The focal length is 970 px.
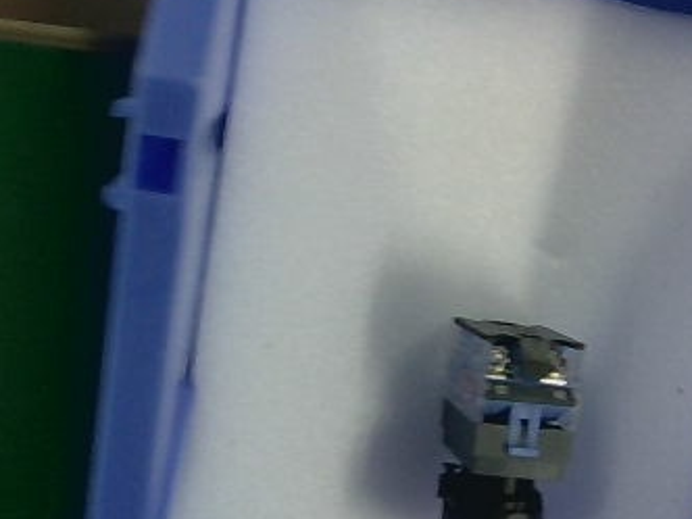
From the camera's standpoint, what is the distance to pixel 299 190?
11.16 inches

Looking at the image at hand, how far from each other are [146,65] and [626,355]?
0.192 metres

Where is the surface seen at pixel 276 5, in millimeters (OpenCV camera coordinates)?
(-20, -71, 273)

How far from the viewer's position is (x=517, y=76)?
11.17 inches

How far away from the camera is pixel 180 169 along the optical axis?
17.4cm

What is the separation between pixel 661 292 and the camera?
301mm

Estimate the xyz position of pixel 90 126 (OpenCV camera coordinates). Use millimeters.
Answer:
(-63, -33, 237)

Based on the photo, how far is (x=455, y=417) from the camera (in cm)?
27.9

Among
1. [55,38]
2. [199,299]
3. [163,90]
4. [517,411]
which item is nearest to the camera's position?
[163,90]

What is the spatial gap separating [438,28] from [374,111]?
0.098ft

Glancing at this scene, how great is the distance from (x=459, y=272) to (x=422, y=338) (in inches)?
0.92

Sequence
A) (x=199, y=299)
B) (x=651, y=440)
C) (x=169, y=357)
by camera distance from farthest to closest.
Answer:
(x=651, y=440)
(x=199, y=299)
(x=169, y=357)

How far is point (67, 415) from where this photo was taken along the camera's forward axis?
0.822ft

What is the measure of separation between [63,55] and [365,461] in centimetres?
15.1

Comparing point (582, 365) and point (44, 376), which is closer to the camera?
point (44, 376)

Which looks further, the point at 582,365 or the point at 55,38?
the point at 582,365

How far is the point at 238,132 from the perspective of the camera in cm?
27.8

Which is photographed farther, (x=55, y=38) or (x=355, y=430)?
(x=355, y=430)

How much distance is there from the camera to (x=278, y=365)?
11.54 inches

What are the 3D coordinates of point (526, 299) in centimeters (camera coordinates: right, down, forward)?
(5.5, 1.2, 29.7)

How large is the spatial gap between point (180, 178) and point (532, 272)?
15.0 centimetres

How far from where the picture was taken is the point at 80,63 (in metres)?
0.233

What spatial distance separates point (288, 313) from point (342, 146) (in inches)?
2.06
